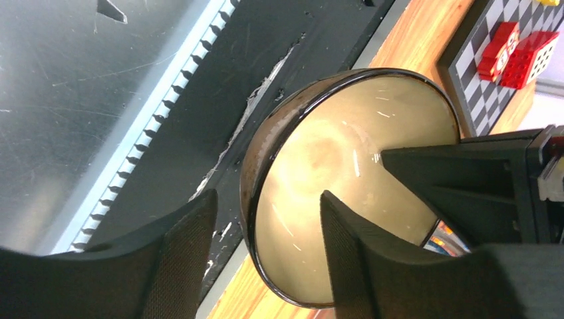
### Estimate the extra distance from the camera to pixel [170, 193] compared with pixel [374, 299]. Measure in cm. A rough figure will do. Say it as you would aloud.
fourteen centimetres

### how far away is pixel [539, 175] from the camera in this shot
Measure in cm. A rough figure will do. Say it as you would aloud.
twelve centimetres

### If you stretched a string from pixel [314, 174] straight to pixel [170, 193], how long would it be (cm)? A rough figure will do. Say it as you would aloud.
ten centimetres

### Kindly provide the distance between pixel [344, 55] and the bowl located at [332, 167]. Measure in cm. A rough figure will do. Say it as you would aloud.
twelve centimetres

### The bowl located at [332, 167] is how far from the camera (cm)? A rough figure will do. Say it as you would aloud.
nineteen centimetres

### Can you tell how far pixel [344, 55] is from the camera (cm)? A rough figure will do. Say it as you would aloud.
twenty-six centimetres

